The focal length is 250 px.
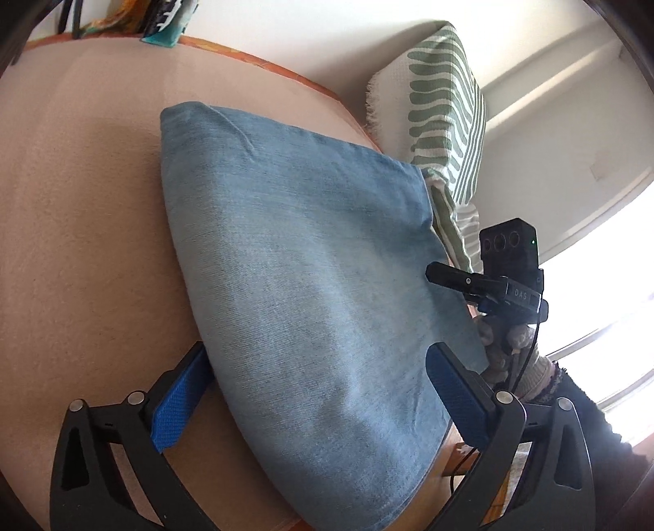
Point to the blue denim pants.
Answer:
(311, 286)

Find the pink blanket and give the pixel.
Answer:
(81, 224)

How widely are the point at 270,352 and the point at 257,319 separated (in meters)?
0.01

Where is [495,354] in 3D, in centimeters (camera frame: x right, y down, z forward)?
(17.9, 8.6, 20.5)

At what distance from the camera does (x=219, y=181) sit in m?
0.12

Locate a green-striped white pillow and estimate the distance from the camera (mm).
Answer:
(442, 114), 457 mm

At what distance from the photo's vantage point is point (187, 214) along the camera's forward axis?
108 mm

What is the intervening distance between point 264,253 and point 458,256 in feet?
1.65

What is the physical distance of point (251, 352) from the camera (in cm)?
9.7

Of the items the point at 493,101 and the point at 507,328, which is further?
the point at 493,101

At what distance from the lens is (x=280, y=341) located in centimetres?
10.6

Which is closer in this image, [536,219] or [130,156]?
[130,156]

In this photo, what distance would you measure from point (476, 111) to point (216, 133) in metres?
0.93

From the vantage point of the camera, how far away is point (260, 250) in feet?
0.39

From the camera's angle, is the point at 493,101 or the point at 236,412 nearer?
the point at 236,412

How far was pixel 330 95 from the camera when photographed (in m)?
0.49

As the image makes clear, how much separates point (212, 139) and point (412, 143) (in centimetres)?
53.6

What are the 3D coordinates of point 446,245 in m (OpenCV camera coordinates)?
(0.281, -0.059, 0.519)

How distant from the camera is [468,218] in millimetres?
856

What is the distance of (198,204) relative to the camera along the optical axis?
10.8 cm
